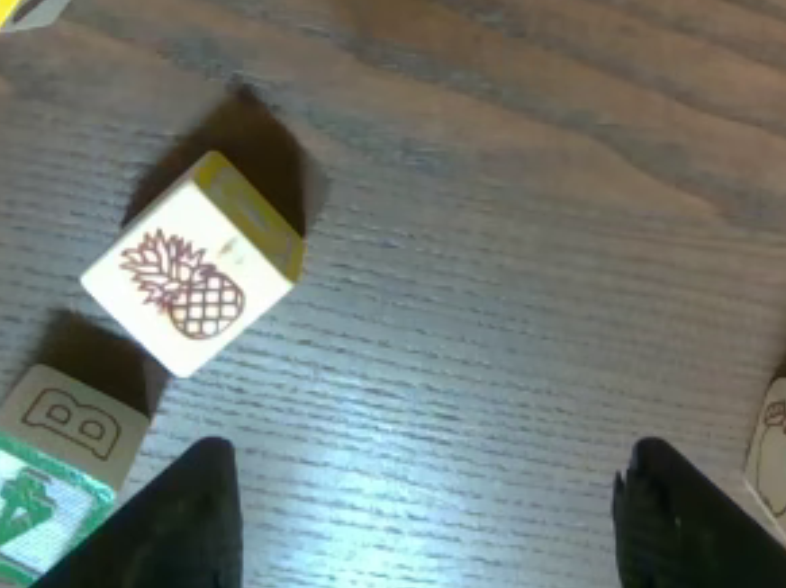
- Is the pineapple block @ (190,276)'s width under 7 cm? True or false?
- true
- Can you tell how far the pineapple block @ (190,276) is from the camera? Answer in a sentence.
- The distance from the camera to the pineapple block @ (190,276) is 167 mm.
